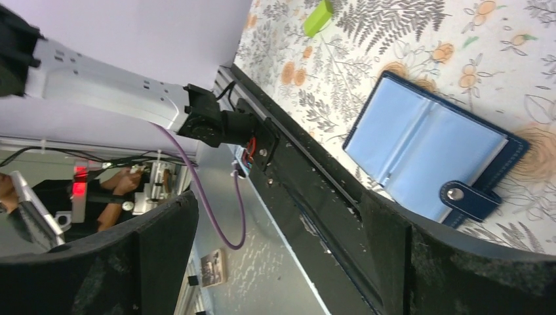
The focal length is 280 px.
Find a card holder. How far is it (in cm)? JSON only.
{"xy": [433, 152], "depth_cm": 24.8}
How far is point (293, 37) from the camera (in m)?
0.479
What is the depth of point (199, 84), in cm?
78.4
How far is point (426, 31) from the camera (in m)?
0.277
